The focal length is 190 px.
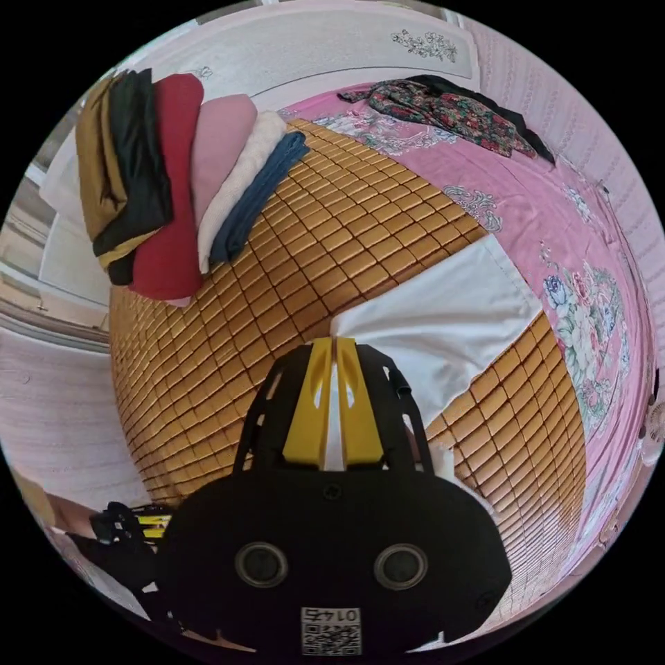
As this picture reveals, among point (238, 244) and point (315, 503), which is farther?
point (238, 244)

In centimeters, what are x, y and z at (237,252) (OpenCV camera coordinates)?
(-16.3, -14.4, 28.7)

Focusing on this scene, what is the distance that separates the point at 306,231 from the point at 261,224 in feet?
0.316

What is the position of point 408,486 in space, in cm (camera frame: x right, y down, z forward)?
(2.1, 4.2, 4.3)

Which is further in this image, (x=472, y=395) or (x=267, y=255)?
(x=267, y=255)

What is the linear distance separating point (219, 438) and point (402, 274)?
35.4 centimetres

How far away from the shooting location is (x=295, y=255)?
275 mm

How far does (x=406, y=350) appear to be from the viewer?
0.212m

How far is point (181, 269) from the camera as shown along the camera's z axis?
0.229 meters

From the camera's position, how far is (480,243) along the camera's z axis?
0.215m

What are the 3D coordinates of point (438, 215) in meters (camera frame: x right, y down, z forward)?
(0.165, -0.192, 0.243)

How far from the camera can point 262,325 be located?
0.260m

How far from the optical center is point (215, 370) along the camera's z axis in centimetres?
26.4

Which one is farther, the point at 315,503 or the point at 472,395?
the point at 472,395

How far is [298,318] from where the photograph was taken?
252 millimetres

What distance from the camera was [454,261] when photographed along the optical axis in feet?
0.721

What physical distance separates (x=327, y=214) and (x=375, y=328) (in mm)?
207

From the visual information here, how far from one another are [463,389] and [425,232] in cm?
22.1

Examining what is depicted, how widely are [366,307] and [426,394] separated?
0.124 meters

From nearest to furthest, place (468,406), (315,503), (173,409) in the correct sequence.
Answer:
(315,503) → (468,406) → (173,409)

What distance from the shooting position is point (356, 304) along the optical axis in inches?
9.46

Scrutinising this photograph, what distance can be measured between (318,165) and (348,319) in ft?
1.163

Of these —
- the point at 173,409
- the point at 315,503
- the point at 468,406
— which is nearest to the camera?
the point at 315,503
